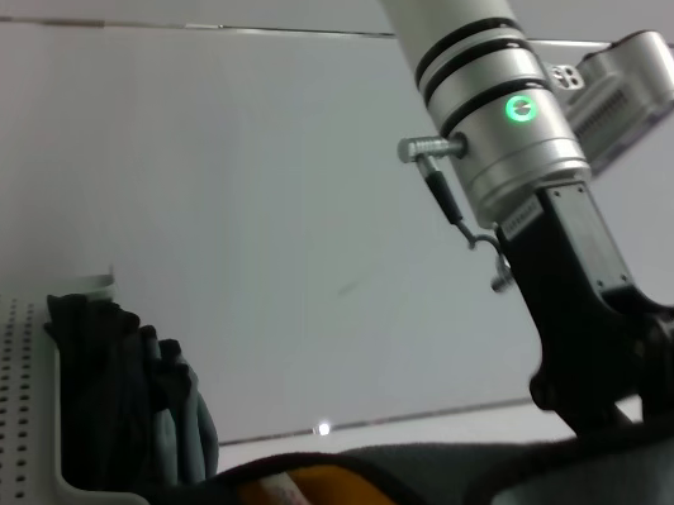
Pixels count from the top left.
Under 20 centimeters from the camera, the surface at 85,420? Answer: No
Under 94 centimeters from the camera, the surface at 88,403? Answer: Yes
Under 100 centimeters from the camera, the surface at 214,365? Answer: Yes
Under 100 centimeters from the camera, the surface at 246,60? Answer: Yes
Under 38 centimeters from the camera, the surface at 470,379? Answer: No
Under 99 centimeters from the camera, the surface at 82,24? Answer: Yes
